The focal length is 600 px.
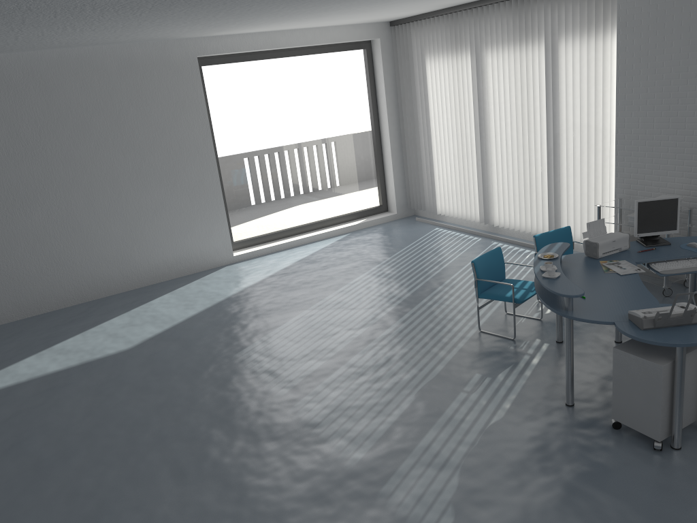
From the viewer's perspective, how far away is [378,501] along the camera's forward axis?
370cm

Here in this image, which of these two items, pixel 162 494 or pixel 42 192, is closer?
pixel 162 494

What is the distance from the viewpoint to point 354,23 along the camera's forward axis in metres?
9.11

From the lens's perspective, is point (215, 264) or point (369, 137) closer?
point (215, 264)

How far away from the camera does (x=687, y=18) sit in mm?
5629

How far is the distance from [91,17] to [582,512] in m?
5.15

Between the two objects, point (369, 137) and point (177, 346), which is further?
point (369, 137)

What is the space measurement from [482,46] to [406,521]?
21.2 feet

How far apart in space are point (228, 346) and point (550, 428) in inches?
130

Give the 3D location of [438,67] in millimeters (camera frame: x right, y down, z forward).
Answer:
(1320, -2835, 8838)

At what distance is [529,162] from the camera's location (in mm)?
7792

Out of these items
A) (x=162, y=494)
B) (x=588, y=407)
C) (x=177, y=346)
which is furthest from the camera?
(x=177, y=346)

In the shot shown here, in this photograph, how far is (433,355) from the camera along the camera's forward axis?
5.46 m

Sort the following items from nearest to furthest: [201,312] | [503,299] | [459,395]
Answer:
[459,395], [503,299], [201,312]

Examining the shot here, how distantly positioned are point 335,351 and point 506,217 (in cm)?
386

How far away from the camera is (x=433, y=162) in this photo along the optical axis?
9.51 meters

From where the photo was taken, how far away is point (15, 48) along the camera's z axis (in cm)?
665

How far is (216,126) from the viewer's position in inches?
349

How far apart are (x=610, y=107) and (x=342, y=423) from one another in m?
4.58

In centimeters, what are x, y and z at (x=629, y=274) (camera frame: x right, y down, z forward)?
(220, 10, 471)

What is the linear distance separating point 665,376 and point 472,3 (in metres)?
5.94

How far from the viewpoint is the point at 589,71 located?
6.74 meters

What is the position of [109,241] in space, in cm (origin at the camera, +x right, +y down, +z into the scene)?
(-321, -27, 813)
